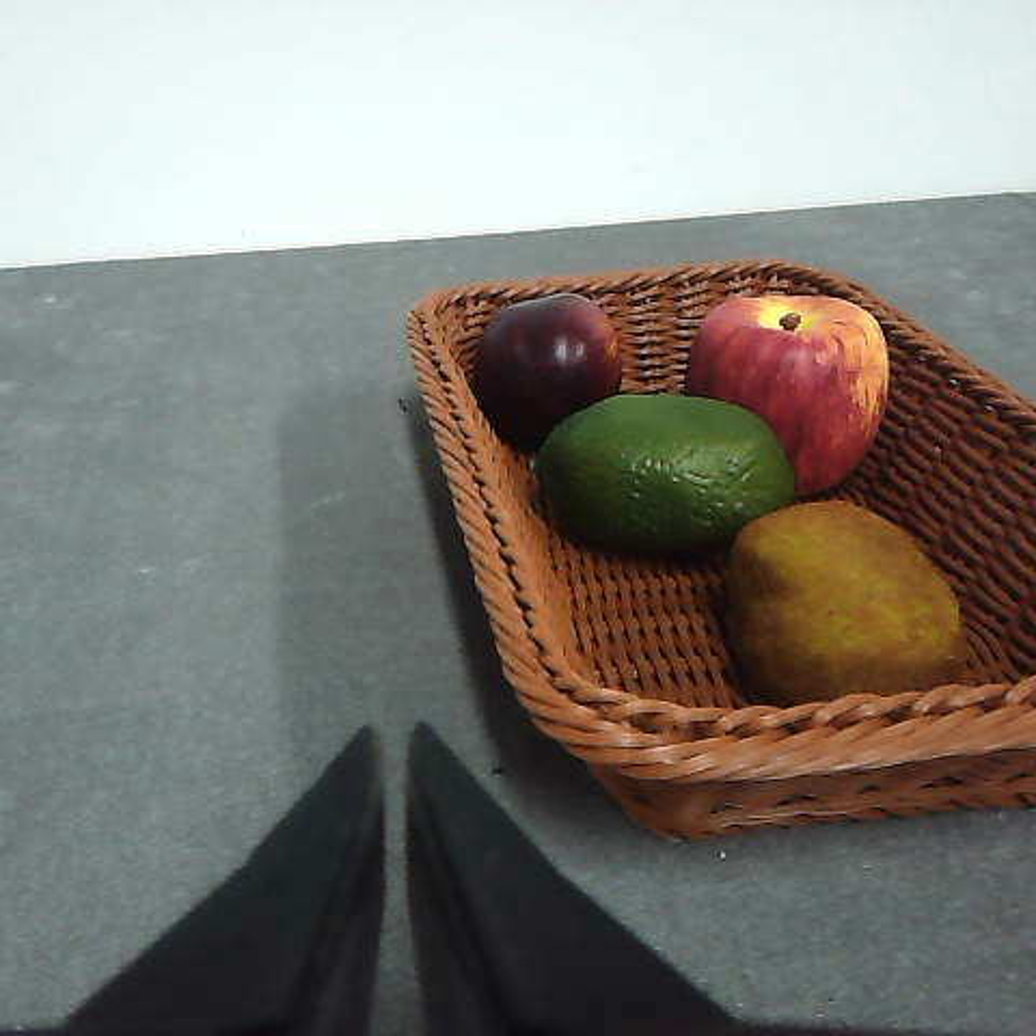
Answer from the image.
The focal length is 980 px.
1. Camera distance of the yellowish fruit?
0.255m
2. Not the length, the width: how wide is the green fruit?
0.055m
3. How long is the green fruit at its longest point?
0.085m
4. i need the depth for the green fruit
0.315m
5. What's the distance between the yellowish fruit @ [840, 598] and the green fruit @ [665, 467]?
0.076m
